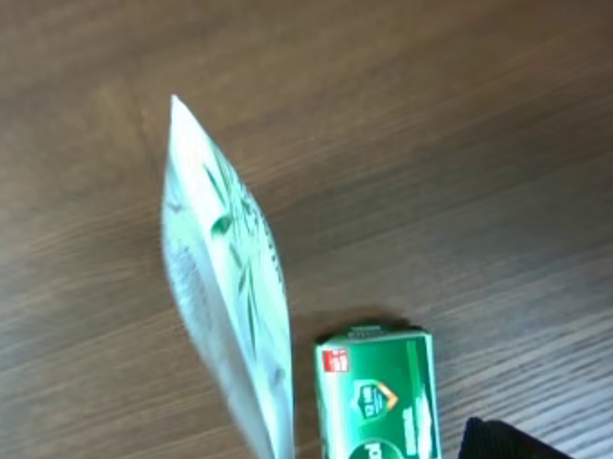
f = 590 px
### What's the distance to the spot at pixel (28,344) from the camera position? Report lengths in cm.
29.7 cm.

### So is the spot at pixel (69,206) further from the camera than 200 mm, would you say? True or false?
True.

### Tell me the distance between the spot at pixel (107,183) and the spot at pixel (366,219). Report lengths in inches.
5.5 in.

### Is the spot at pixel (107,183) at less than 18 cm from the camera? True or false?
False.

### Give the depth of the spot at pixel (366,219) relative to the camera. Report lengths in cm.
32.5 cm.

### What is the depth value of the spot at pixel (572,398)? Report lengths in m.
0.343 m.

